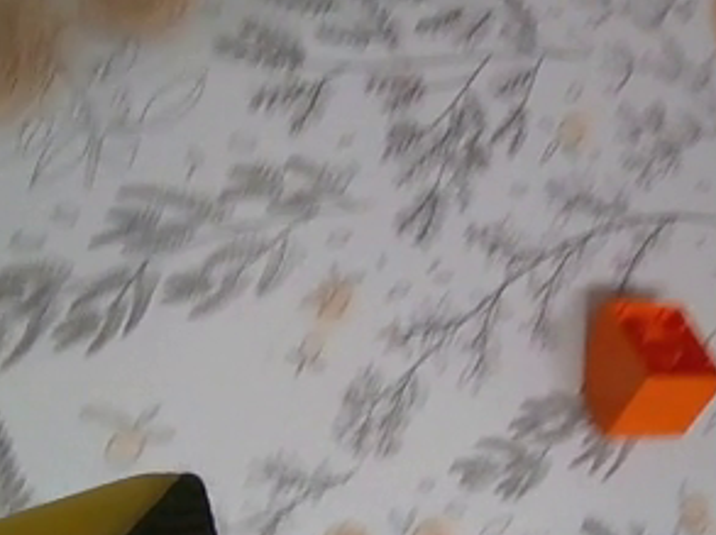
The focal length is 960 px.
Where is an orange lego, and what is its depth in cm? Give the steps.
Position in the image: (651, 384)
Edge pixels: (653, 304), (653, 436)
Span in the image = 436 - 304 = 132 px
True span ~ 4.0 cm
Distance = focal length * true span / span in the image = 960 * 4.0 / 132 = 29.1 cm
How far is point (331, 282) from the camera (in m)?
0.26
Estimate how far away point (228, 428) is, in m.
0.24
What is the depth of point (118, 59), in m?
0.24
